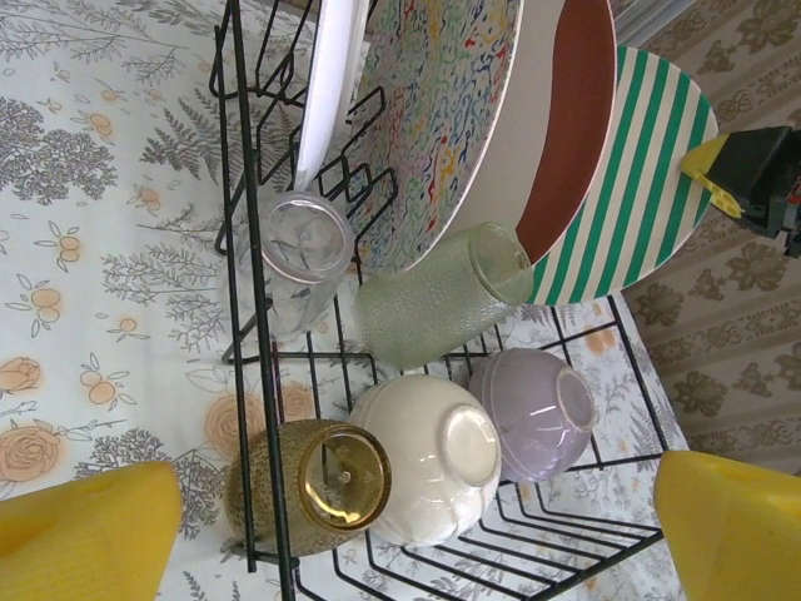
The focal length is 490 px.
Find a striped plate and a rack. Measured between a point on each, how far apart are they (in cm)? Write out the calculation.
Striped plate: pixel (641, 209), depth ≈ 39.9 cm
Rack: pixel (530, 550), depth ≈ 41.7 cm
Gap in the image plane ≈ 30.2 cm
Depth gap = 41.7 - 39.9 = 1.8 cm
Distance = √(gap in the image plane² + depth gap²) = √(30.2² + 1.8²) = 30.3 cm
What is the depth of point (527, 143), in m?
0.322
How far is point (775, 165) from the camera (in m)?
0.338
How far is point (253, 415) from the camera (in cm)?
31.5
